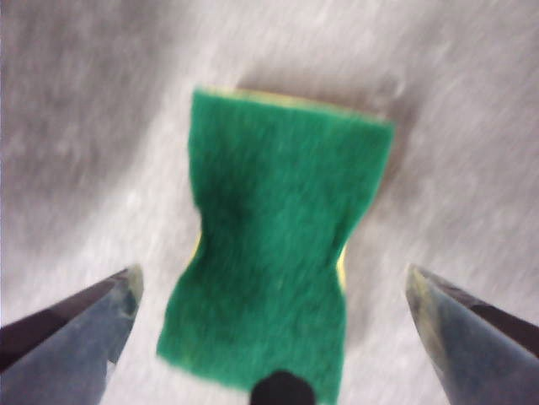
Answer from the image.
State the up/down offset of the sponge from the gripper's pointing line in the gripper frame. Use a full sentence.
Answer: Viewed through the wrist-mounted camera, the sponge is displaced vertically from the gripper's boresight by 0.039 m up.
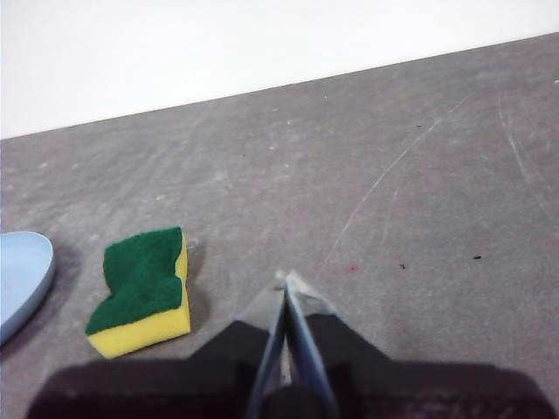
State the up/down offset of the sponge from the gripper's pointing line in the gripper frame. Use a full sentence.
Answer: Viewed through the wrist-mounted camera, the sponge is displaced vertically from the gripper's boresight by 0.089 m down.
